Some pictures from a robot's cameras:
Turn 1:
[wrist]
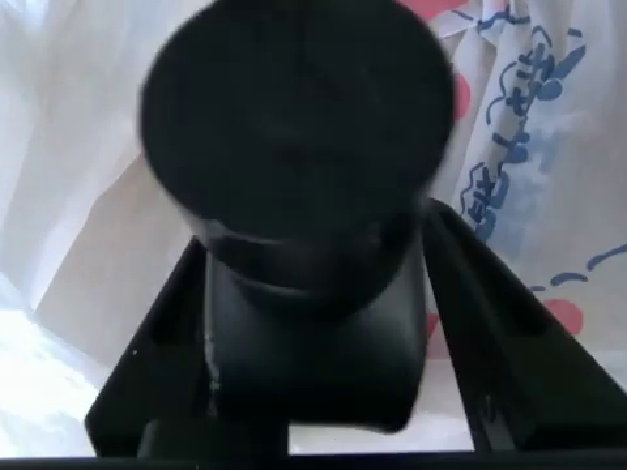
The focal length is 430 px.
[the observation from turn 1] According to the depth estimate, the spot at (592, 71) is 153 millimeters from the camera.
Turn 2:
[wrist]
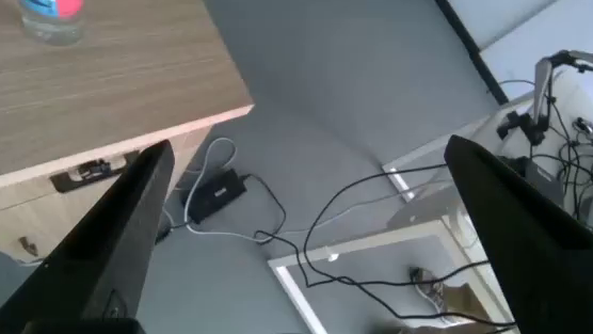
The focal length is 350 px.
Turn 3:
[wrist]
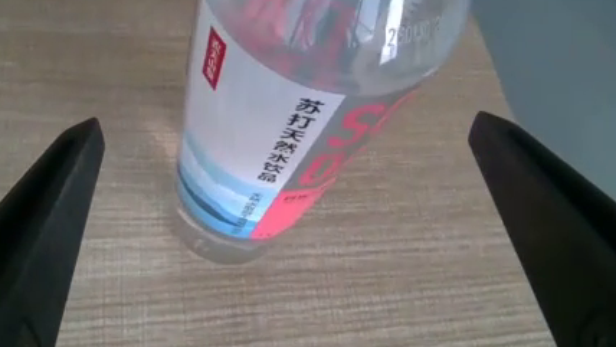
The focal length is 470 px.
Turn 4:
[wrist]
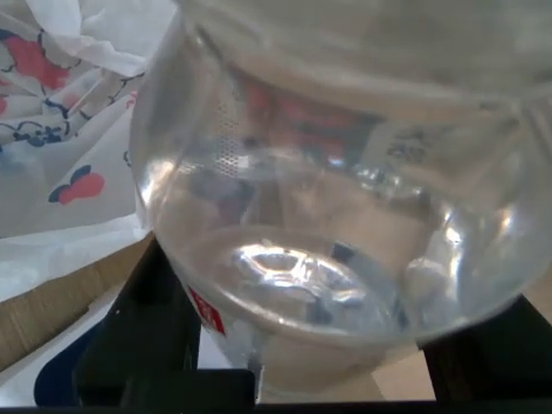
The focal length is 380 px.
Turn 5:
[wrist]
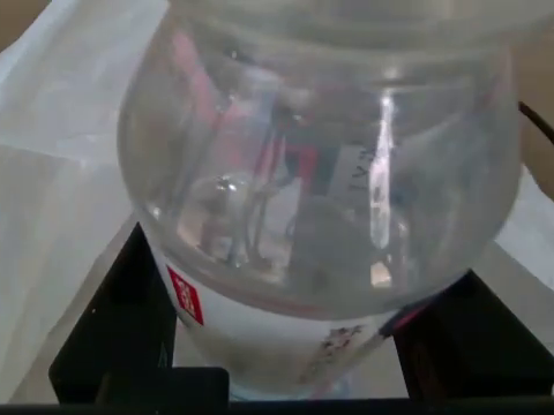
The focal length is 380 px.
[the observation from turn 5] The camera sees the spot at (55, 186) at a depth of 176 millimeters.
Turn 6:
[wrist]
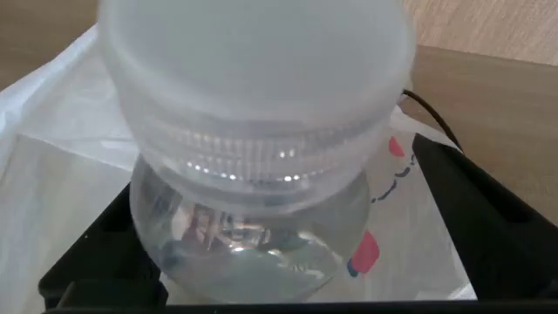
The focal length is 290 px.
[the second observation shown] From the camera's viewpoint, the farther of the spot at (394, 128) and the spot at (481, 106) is the spot at (481, 106).
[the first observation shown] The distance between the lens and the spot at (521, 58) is 168 millimeters.
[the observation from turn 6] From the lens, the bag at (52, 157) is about 182 millimeters away.
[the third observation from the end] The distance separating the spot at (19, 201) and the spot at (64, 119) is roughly 69 millimeters.
